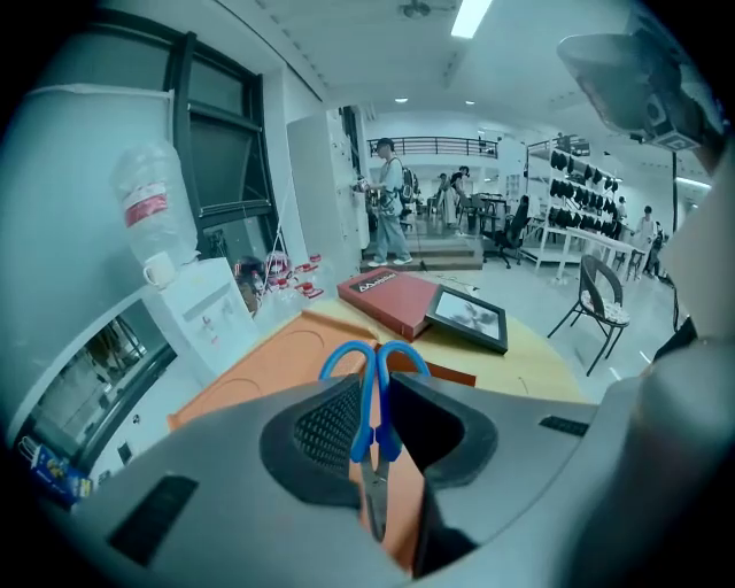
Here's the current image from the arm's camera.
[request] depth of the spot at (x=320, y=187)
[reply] 1.43 m
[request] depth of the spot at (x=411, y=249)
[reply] 2.51 m
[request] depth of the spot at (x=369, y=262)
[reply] 2.44 m
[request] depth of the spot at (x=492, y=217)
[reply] 2.09 m
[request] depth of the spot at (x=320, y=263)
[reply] 1.64 m
